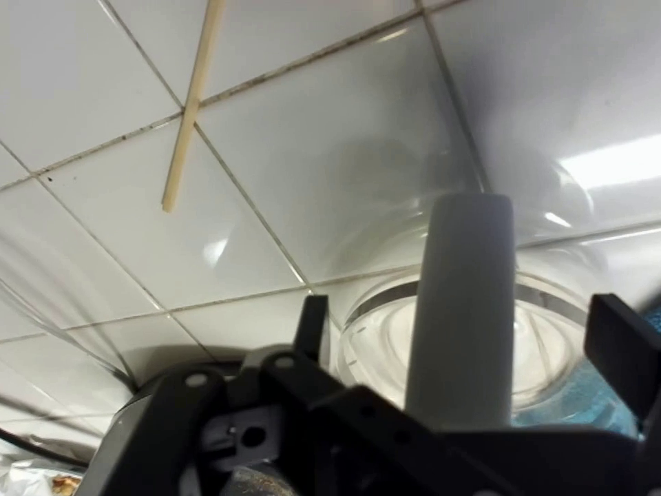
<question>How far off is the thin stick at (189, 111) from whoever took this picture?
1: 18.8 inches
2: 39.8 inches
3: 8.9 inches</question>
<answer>3</answer>
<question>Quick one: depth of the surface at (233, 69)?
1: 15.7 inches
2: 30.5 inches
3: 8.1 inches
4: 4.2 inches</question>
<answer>3</answer>
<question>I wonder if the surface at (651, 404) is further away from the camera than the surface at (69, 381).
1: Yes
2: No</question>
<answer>2</answer>
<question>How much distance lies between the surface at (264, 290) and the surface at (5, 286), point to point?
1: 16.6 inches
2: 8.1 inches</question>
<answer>2</answer>
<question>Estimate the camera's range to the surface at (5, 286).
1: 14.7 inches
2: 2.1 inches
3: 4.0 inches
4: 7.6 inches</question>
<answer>1</answer>
